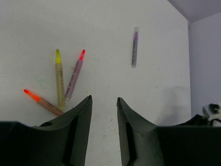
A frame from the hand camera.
The yellow pen near (60,81) — left of the gripper or not?
(a) Yes (b) No
(a)

Along the approach axis only, how far from the fingertips to the yellow pen near (60,81)?
(a) 148 mm (b) 301 mm (c) 35 mm (d) 72 mm
(d)

Say how far the tool tip is from the grey-purple pen near (134,46).
(a) 275 mm (b) 167 mm (c) 452 mm (d) 102 mm
(a)

